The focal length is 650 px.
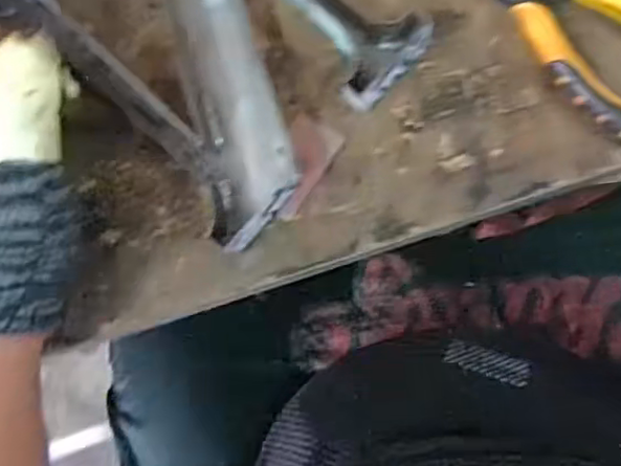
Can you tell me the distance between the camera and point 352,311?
0.479 metres

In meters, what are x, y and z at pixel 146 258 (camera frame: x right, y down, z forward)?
(-0.076, 0.011, 0.310)

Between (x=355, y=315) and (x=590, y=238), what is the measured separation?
0.194 meters

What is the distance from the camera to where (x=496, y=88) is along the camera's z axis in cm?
29.2

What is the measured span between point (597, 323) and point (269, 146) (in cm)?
28.5

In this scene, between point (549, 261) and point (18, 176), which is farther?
point (549, 261)

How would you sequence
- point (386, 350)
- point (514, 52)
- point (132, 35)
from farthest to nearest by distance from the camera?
point (386, 350), point (132, 35), point (514, 52)

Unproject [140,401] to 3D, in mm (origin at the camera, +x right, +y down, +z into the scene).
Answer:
(-121, 121, 490)

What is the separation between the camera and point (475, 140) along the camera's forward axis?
29.1cm

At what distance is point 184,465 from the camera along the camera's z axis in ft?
1.480

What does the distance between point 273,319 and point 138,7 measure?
0.241 m

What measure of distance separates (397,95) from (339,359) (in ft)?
0.708

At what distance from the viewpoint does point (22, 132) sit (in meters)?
0.246

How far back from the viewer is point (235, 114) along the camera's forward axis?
12.06 inches

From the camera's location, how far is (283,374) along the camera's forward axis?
453mm

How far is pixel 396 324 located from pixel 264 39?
24.0cm

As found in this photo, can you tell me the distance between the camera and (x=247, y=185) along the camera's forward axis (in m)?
0.302

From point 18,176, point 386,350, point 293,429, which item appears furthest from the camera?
point 386,350

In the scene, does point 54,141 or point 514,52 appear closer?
point 54,141

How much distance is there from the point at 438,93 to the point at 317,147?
0.061 metres

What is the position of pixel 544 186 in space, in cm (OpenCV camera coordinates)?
(10.5, -2.1, 28.6)

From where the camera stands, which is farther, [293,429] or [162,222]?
[293,429]

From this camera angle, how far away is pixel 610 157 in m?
0.282
